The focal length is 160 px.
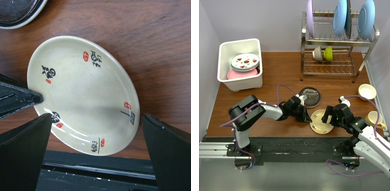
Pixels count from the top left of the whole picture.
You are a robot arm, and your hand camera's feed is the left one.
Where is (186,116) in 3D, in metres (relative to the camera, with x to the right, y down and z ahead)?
(0.101, 0.024, 0.171)

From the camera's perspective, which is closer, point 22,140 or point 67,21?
point 22,140

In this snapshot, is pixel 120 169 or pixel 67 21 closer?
pixel 67 21

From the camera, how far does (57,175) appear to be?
261 mm

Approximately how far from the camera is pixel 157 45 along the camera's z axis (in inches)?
6.39

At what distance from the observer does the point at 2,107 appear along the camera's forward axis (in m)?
0.198

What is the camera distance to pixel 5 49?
232 millimetres

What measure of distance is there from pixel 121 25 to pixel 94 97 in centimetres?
8.7

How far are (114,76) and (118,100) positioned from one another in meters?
0.028

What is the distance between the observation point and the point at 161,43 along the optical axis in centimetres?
16.1

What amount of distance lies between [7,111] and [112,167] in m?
0.162

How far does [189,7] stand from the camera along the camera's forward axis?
0.145 meters

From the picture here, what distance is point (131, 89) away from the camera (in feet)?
0.489

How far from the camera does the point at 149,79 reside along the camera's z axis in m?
0.174

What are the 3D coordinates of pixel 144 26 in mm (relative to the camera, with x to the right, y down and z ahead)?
(51, -71, 162)

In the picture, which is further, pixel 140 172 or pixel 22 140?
pixel 140 172

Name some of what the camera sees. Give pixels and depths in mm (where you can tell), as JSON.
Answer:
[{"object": "small yellowish plate", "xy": [86, 91], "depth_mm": 195}, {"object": "dark glass plate", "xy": [11, 12]}]

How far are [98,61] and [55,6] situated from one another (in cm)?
9.0
